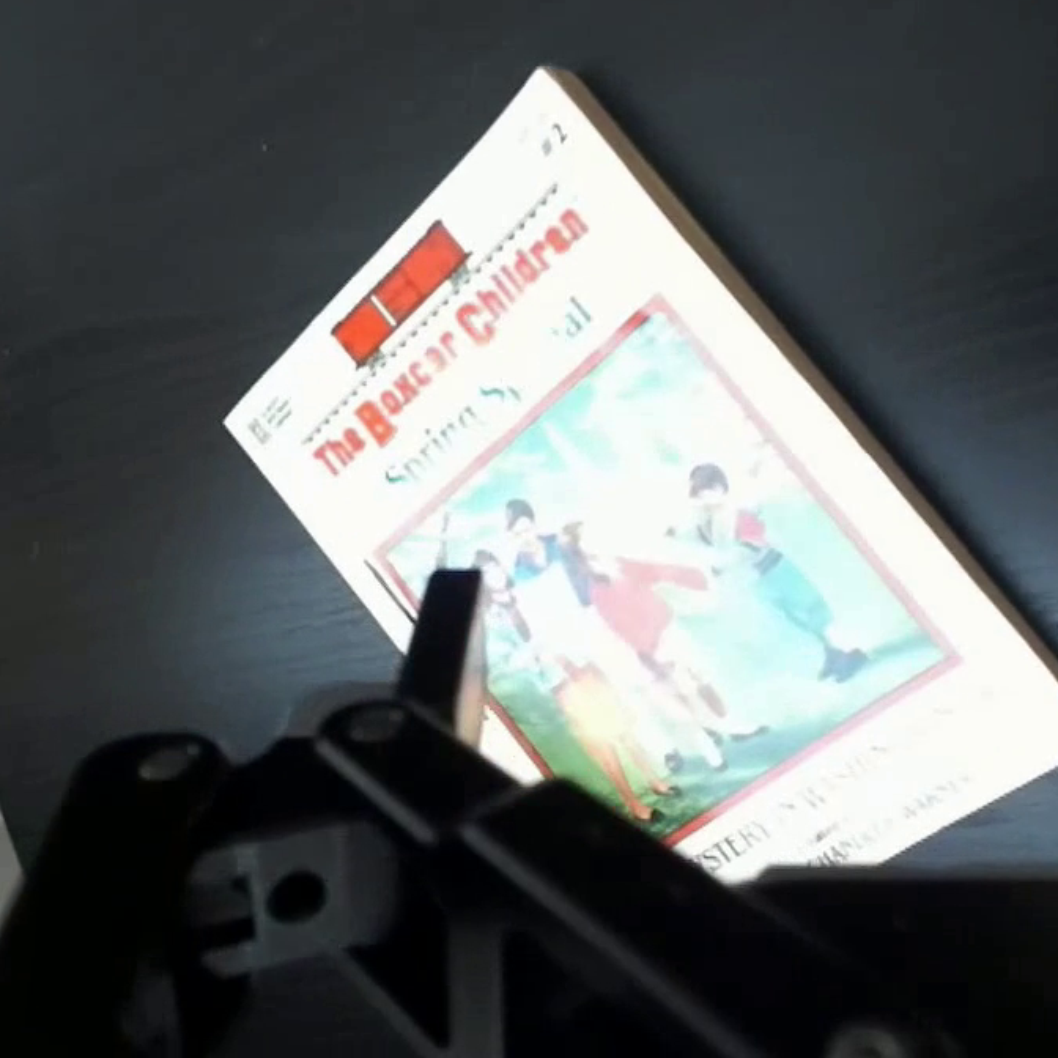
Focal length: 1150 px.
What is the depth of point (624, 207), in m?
0.265
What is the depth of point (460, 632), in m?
0.138
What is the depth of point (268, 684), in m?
0.344
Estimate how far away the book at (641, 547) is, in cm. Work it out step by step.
Real size ≈ 19.3 cm
Endpoints: (389, 241), (894, 855)
Size in pixels = √((894 - 389)² + (855 - 241)²) = 795 px
Distance = focal length × real size / size in pixels = 1150 × 19.3 / 795 = 27.9 cm
